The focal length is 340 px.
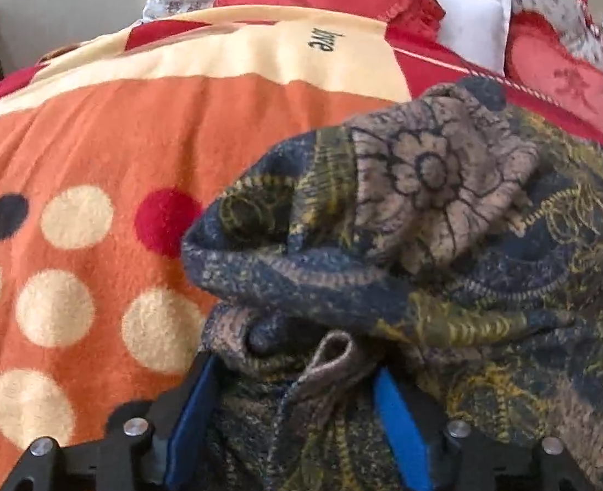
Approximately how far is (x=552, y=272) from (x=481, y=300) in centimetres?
4.1

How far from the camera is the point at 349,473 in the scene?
88 millimetres

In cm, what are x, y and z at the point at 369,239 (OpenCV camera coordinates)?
(1.9, -0.2, 9.3)

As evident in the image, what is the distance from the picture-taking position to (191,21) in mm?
269

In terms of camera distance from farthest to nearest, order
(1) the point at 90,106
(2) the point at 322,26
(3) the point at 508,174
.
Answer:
(2) the point at 322,26, (1) the point at 90,106, (3) the point at 508,174

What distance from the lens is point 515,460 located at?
5.9cm

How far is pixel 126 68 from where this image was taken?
173mm

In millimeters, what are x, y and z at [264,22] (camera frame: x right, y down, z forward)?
(-28, -179, 226)

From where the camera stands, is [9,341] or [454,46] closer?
[9,341]

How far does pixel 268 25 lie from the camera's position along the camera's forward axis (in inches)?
8.64

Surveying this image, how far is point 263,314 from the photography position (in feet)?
0.311

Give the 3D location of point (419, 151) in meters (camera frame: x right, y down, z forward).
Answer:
(0.037, -0.030, 0.100)

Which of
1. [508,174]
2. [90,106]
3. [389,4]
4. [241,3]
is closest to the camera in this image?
[508,174]

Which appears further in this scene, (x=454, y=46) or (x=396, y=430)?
(x=454, y=46)

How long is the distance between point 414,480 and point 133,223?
127mm

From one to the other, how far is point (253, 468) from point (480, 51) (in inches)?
27.79

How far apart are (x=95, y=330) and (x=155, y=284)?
0.092 feet

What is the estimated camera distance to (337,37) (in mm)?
219

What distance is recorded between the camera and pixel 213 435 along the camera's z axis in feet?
0.305

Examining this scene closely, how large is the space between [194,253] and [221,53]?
14.9cm

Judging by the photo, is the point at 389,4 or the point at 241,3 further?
the point at 241,3

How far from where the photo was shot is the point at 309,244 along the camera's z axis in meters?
0.091

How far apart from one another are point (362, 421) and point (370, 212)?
2.61 inches
